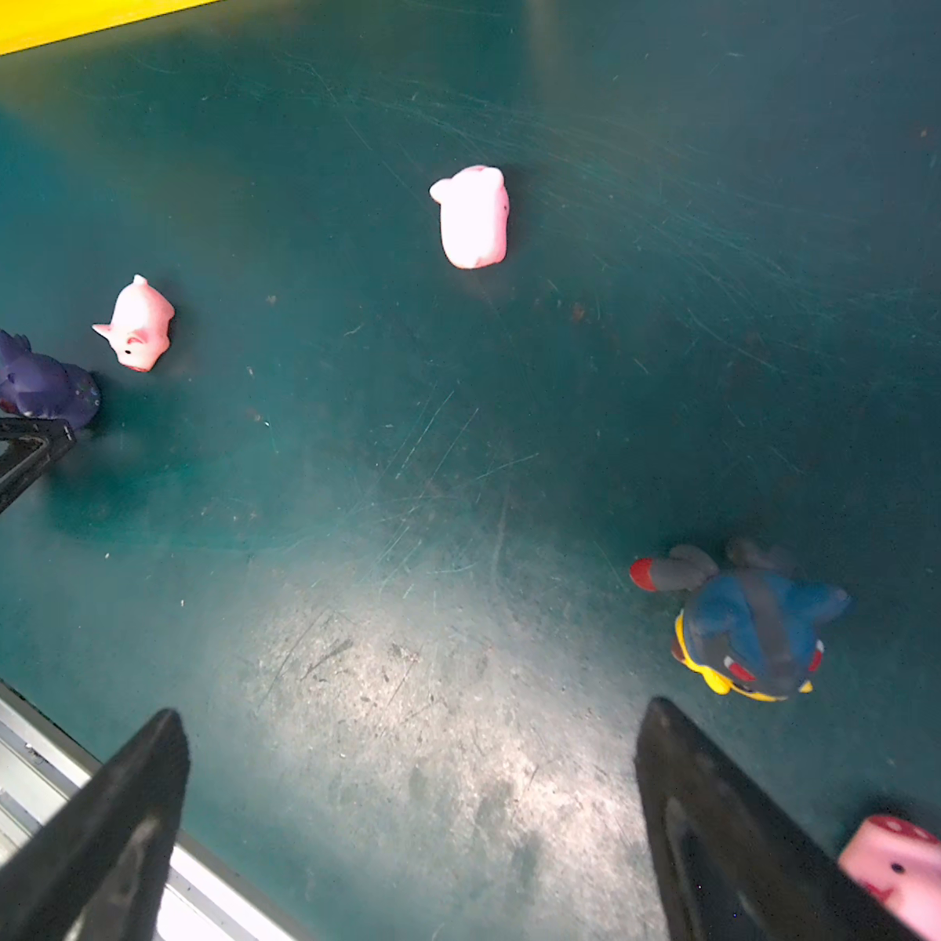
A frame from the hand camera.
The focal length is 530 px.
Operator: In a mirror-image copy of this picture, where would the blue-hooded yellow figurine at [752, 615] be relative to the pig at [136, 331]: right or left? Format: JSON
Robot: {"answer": "left"}
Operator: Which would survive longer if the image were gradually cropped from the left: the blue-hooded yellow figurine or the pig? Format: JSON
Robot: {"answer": "the blue-hooded yellow figurine"}
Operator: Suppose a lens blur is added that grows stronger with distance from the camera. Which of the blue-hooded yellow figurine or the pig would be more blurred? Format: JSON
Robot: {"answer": "the pig"}
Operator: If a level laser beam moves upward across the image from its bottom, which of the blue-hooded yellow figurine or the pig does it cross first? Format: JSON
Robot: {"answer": "the blue-hooded yellow figurine"}
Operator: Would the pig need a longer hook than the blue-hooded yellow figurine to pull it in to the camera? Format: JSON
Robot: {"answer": "yes"}
